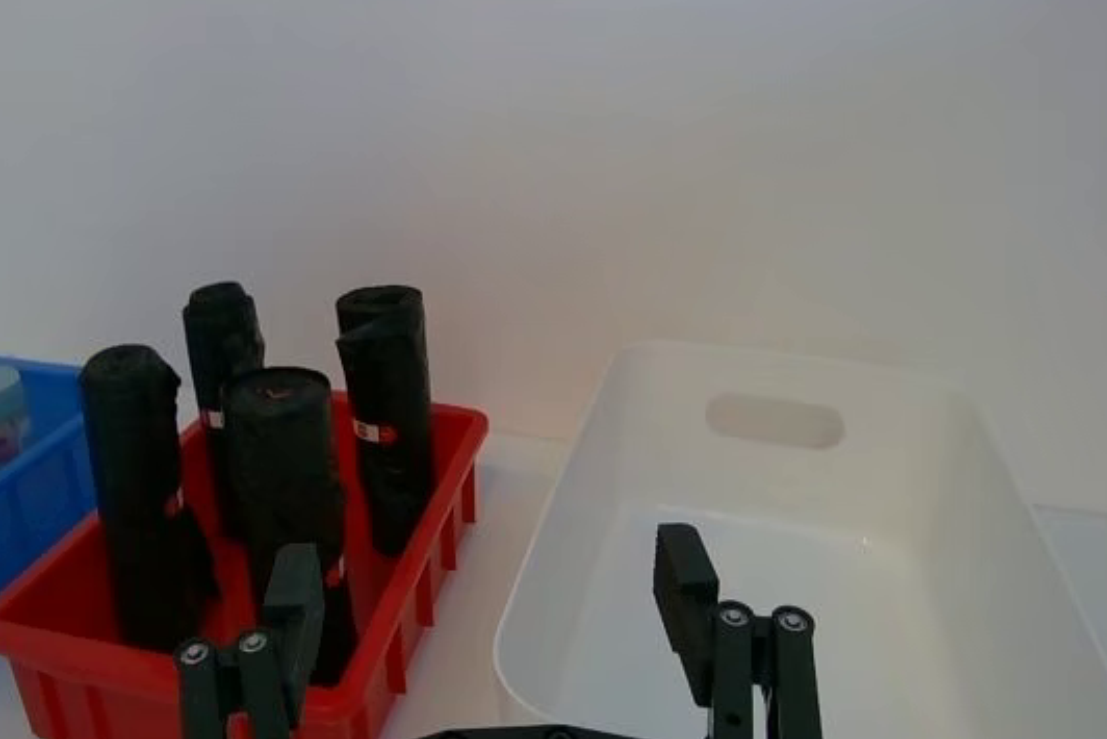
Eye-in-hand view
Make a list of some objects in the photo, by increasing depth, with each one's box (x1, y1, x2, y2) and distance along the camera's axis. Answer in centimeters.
black bag roll: [223, 366, 358, 685], 33.2 cm
black bag roll: [79, 346, 216, 652], 40.1 cm
black bag roll: [337, 285, 435, 558], 43.1 cm
black bag roll: [183, 281, 264, 535], 45.0 cm

